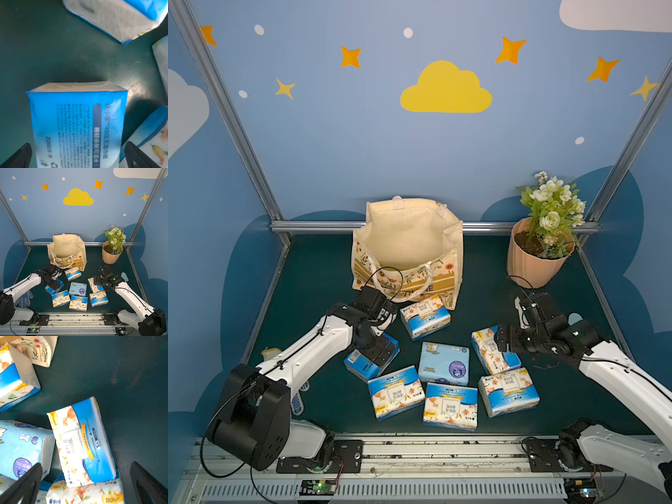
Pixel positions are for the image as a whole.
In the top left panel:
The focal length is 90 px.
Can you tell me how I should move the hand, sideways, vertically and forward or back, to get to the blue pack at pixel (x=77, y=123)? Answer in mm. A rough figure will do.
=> right: 0 / up: 25 / back: 2
